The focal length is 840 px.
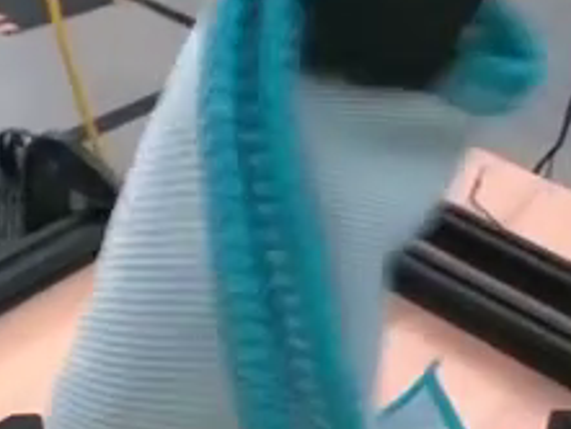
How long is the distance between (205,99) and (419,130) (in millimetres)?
23

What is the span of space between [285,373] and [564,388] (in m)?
0.348

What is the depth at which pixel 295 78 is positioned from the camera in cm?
8.9

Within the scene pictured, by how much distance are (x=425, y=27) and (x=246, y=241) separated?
1.11 inches

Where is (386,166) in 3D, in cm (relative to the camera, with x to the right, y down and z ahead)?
(1.1, -0.5, 9.4)

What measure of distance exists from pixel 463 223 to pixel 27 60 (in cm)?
217.2

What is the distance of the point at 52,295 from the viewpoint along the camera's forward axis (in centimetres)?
40.4

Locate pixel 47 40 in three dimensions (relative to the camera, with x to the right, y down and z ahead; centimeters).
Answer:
(-71.8, -51.9, 253.3)

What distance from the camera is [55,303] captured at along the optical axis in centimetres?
40.1

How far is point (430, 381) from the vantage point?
0.394 metres

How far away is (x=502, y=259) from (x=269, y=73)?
0.392m

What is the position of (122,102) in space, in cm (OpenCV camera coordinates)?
(-45.1, -30.4, 231.6)

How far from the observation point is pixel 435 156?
96mm

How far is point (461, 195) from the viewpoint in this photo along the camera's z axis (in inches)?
21.30

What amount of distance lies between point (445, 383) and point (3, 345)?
208mm

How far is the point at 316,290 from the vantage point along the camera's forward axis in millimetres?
91

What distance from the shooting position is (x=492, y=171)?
1.861ft

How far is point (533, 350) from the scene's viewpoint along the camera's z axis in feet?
1.365
